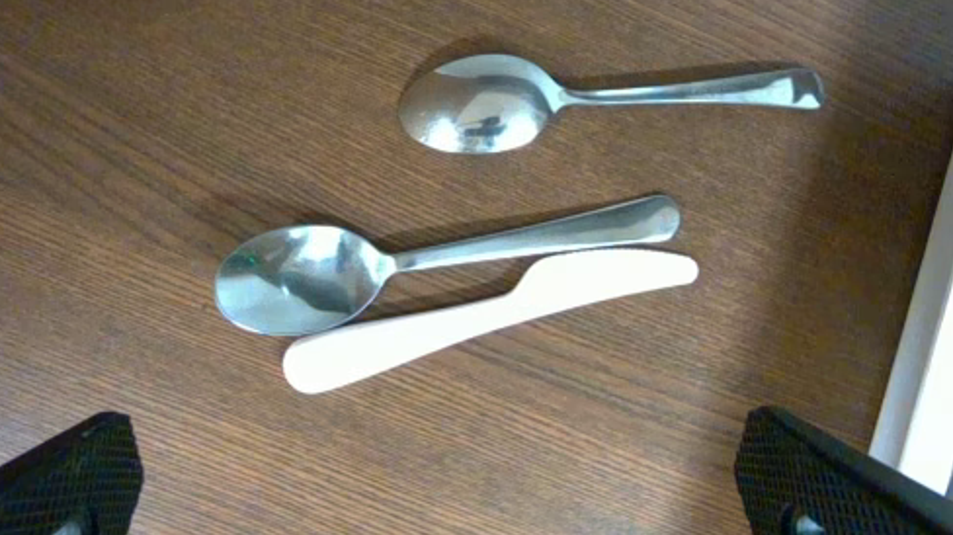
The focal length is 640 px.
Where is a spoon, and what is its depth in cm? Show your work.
Pixel: (477, 108)
Edge pixels: (401, 104), (819, 104)
Apparent size = 819 − 401 = 418 px
Physical size ≈ 18.9 cm
Depth = focal length × physical size ÷ apparent size = 640 × 18.9 ÷ 418 = 28.9 cm
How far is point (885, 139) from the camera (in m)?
0.288
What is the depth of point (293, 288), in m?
0.241
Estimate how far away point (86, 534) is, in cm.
8.2
